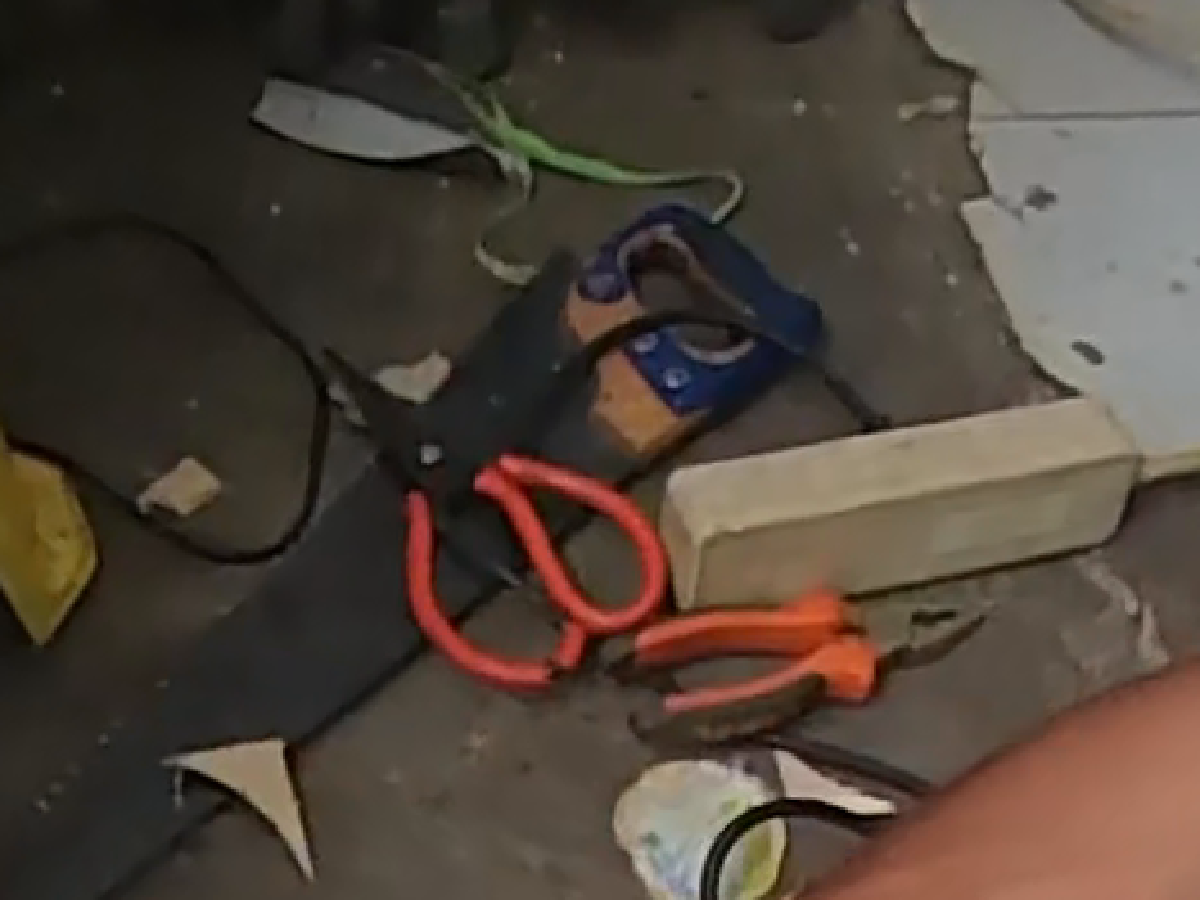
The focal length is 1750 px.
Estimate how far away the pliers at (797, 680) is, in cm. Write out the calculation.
Opposite edges: (627, 682), (986, 610)
True size across the view ≈ 14.5 cm
Apparent size = √((986 - 627)² + (682 - 610)²) = 366 px
Distance from the camera = focal length × true size / apparent size = 1750 × 14.5 / 366 = 69.3 cm
